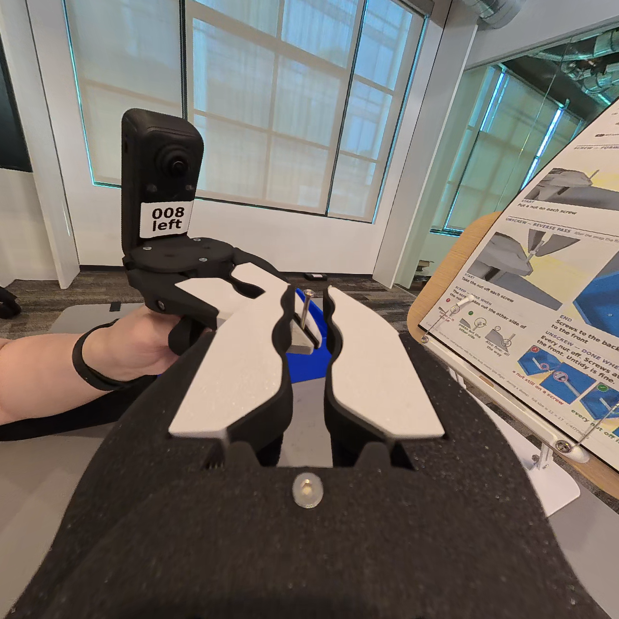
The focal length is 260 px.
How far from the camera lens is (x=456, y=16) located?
8.496ft

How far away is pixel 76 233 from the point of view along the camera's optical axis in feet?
7.333

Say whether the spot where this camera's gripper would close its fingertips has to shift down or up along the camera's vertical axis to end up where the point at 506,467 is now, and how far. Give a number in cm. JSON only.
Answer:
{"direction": "down", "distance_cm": 4.5}

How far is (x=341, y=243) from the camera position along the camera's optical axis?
133.37 inches

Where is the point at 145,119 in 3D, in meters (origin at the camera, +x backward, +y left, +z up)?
(-0.149, 0.094, 0.109)

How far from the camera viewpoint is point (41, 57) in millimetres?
1754

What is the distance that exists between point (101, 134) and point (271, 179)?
1.437 metres

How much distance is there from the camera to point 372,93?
280.9 cm

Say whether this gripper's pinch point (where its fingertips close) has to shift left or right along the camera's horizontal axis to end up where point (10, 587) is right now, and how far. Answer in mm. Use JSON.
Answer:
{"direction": "left", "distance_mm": 240}

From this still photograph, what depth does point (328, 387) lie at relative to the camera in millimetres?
73

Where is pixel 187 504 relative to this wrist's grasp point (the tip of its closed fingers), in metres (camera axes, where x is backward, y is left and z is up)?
(0.096, 0.021, -0.045)

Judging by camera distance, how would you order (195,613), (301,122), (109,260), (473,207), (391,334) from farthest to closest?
(473,207) > (301,122) > (109,260) > (391,334) > (195,613)

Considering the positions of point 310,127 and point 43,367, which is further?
point 310,127

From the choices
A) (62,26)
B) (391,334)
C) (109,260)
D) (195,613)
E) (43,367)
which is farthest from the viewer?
(109,260)

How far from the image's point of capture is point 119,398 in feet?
1.183

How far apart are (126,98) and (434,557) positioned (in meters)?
3.023

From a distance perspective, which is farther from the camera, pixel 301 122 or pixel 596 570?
pixel 301 122

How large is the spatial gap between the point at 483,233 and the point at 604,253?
0.464 ft

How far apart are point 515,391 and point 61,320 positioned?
775 mm

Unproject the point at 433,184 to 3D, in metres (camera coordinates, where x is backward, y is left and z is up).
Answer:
(-3.236, -1.541, 1.561)

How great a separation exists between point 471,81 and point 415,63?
62.7 centimetres

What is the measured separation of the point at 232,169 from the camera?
8.468 ft

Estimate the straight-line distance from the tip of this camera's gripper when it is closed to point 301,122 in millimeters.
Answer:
3152

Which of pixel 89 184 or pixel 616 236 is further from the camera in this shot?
pixel 89 184

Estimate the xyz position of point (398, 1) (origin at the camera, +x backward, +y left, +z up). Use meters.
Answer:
(-2.526, -0.870, 2.999)

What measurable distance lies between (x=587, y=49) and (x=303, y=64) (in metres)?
2.695

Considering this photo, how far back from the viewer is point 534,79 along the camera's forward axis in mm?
3420
